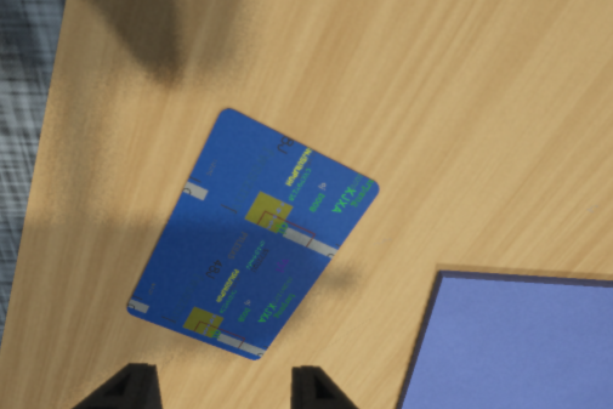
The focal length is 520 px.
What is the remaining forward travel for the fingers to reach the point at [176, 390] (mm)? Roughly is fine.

71

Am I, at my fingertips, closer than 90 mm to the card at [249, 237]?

yes

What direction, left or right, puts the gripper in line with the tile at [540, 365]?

right

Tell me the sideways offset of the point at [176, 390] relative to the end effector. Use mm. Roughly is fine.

31 to the left

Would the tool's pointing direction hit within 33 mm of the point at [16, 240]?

no

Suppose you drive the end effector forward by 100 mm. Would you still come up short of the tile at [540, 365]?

no

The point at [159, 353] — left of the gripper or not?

yes

